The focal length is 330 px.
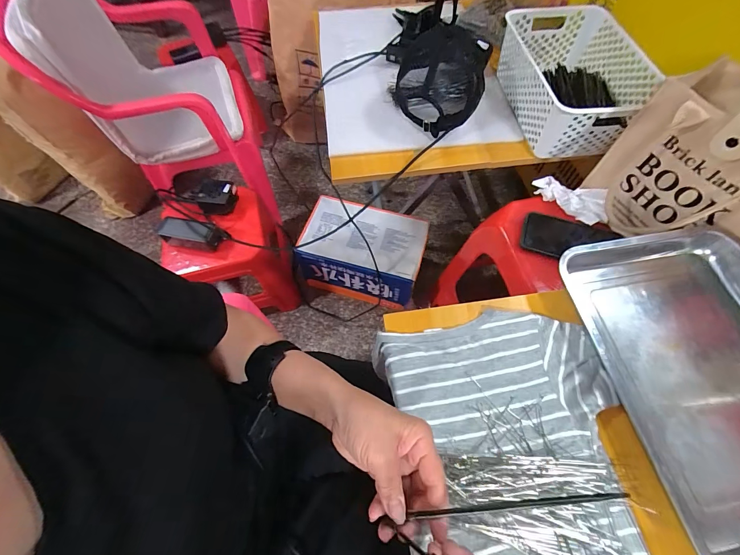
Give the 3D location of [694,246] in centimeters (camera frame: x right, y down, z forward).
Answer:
(44.5, -4.3, 45.3)

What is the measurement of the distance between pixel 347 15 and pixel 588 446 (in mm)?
993

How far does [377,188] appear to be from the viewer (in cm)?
122.4

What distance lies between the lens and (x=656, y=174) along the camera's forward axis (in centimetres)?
48.6

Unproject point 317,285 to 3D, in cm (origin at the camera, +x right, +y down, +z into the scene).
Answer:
(-16.0, 2.5, 101.7)

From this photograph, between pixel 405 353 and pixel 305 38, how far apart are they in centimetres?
100.0

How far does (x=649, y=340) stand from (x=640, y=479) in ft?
0.540

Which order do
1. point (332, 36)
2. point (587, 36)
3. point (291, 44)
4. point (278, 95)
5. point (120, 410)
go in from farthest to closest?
point (278, 95), point (291, 44), point (332, 36), point (587, 36), point (120, 410)

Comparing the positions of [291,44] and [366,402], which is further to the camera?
[291,44]

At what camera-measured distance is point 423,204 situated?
1168mm

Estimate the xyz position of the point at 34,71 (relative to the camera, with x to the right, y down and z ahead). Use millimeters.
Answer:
(-612, -375, 603)

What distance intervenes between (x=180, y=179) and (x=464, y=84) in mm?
1085

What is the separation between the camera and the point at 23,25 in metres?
0.575

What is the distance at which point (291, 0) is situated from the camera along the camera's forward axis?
2.914 ft

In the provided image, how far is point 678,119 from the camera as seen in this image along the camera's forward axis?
16.78 inches

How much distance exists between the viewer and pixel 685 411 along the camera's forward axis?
375 millimetres

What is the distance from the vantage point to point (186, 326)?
287mm

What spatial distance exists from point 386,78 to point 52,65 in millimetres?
630

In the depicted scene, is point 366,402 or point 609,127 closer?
point 366,402

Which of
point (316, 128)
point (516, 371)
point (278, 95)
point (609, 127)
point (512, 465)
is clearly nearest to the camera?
point (512, 465)

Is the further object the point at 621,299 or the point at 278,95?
the point at 278,95

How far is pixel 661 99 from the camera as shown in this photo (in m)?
0.445

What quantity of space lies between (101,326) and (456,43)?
2.473ft
